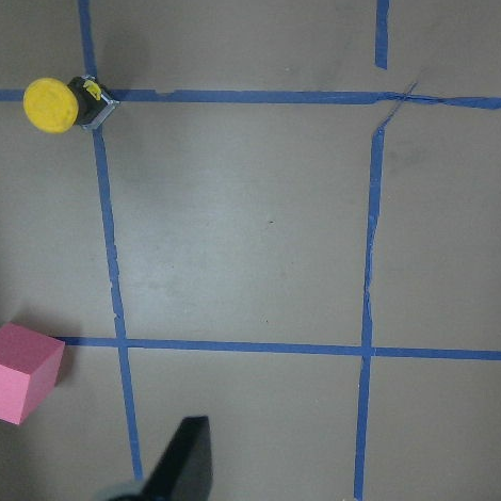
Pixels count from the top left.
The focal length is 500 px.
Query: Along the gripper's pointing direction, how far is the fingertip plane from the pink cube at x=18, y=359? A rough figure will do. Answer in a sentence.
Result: The remaining forward travel before the fingers are even with the pink cube at x=18, y=359 is 0.29 m.
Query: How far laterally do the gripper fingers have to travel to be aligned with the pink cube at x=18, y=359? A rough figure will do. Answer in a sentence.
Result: To line the gripper up with the pink cube at x=18, y=359, it needs to move 0.29 m to the left.
